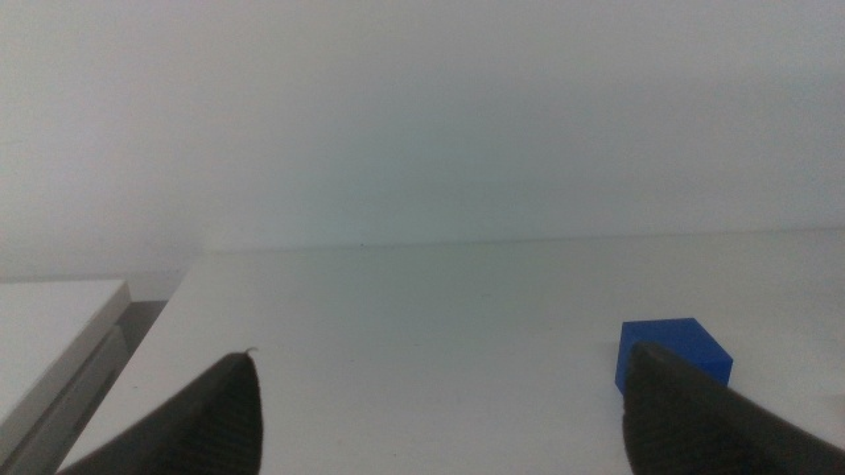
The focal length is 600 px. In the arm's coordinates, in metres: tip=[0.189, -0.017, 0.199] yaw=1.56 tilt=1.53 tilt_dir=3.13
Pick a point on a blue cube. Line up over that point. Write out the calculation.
Blue cube: at (675, 334)
Spot straight below the gripper: below the picture
Gap right in the picture ≈ 0.162 m
Gap up in the picture ≈ 0.233 m
Picture right, in the arm's axes = (cos(yaw), sin(yaw)) = (cos(1.56), sin(1.56)) = (0.011, 1.000)
Picture up, in the arm's axes = (-sin(yaw), cos(yaw)) = (-1.000, 0.011)
Move = gap right × picture right + gap up × picture up = 0.162 × (0.011, 1.000) + 0.233 × (-1.000, 0.011) = (-0.231, 0.165) m
Target = tip + move = (0.189, -0.017) + (-0.231, 0.165) = (-0.042, 0.148) m
Length of the move = √((-0.231)² + 0.165²) = 0.284 m
Lined up already (within 0.02 m)? 0.284 ≥ 0.02, so no
